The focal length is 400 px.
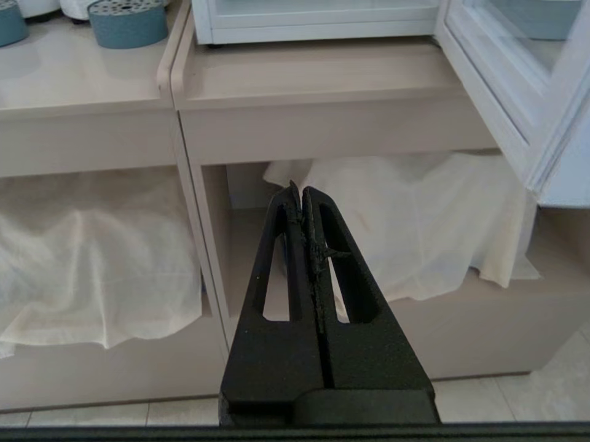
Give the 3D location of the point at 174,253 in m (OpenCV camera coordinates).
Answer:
(-0.246, 0.065, 0.805)

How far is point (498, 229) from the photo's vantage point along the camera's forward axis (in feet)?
2.71

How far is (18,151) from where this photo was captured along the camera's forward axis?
1.677 ft

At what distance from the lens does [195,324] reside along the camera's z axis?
832mm

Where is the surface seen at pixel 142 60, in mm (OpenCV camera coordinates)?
(-223, -234, 568)

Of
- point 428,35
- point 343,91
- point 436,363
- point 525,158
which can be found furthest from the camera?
point 436,363

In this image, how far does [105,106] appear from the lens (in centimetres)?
48.1

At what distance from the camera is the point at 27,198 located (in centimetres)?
76.8

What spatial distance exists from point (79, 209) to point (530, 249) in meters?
1.00

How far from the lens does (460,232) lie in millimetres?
813

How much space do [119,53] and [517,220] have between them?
773mm

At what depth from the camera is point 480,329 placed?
96.3cm

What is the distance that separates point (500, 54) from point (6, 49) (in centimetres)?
71.2

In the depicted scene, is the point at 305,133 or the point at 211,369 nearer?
the point at 305,133

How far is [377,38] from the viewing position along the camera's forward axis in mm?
623

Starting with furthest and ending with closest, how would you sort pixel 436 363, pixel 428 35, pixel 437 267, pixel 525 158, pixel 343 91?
1. pixel 436 363
2. pixel 437 267
3. pixel 428 35
4. pixel 343 91
5. pixel 525 158

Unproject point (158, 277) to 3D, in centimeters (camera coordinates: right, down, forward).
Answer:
(-28.3, 11.7, 81.3)

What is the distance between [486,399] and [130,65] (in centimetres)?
117.7

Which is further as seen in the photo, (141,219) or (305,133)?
(141,219)

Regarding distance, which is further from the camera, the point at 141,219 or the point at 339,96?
the point at 141,219

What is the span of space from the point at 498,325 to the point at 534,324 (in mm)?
92

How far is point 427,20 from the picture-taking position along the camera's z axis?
588 millimetres

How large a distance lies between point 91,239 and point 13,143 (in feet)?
0.93
